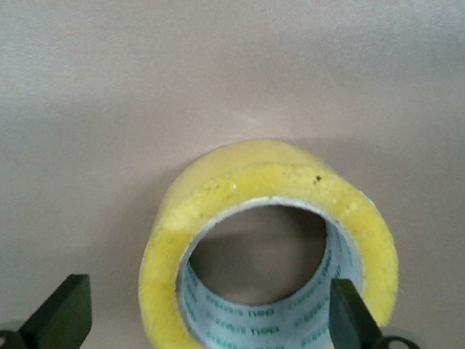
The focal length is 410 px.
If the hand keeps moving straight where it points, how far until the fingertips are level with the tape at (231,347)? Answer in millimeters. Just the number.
9
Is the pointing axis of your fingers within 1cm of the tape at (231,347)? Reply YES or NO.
NO
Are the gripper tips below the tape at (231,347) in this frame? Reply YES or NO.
NO
